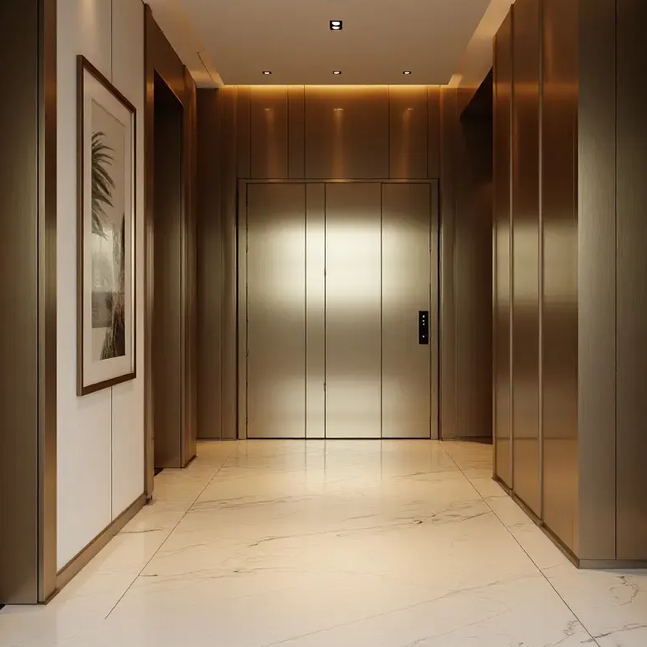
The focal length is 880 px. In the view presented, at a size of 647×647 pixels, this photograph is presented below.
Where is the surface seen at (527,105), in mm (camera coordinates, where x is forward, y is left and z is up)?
(5303, -1243, 1329)

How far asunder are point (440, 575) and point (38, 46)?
3.03 metres

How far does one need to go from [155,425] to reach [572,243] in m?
3.95

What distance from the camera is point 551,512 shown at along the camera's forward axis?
16.0 feet

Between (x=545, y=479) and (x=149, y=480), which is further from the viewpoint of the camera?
(x=149, y=480)

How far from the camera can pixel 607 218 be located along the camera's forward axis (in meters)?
4.24

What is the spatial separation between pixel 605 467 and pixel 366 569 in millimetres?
1270

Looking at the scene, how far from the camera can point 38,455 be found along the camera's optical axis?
12.5 ft

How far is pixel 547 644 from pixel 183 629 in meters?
1.41

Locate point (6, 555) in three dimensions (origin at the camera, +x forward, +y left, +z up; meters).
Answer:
(3.83, 1.36, -0.99)

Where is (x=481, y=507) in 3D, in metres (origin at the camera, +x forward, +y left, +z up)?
(5.71, -1.02, -1.19)

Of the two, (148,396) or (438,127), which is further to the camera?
(438,127)

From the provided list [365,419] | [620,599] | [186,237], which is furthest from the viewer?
[365,419]

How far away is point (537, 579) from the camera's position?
13.7 ft

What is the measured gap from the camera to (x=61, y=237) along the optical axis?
405cm

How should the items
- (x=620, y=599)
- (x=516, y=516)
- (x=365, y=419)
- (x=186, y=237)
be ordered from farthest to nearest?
1. (x=365, y=419)
2. (x=186, y=237)
3. (x=516, y=516)
4. (x=620, y=599)

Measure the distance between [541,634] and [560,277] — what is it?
1892 millimetres

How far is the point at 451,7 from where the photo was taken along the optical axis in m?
5.76

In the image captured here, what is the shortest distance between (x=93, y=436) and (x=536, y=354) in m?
2.54

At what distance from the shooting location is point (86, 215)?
4454 mm

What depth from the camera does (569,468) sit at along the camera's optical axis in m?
4.46

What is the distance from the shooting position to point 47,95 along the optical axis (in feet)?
12.6

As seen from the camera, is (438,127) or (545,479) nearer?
(545,479)
